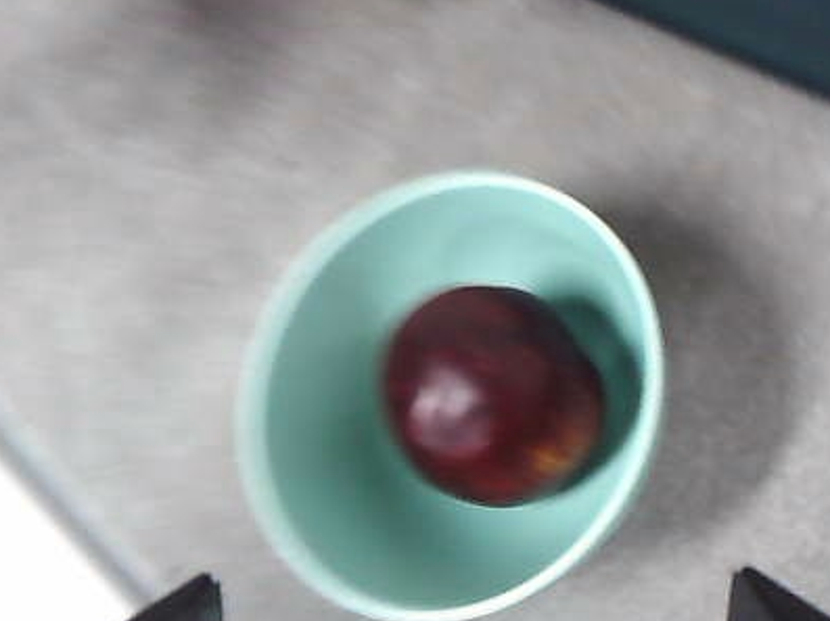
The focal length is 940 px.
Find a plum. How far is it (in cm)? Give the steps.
Location: (494, 396)
Edges: (423, 305), (556, 488)
Apparent size = sqrt((556 - 423)^2 + (488 - 305)^2) = 226 px
True size: about 5.9 cm
Depth = focal length * true size / apparent size = 940 * 5.9 / 226 = 24.5 cm
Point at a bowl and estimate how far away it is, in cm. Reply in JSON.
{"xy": [310, 486], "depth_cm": 26.9}
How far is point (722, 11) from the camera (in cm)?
29.7
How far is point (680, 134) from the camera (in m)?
0.296
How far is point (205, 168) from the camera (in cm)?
38.0
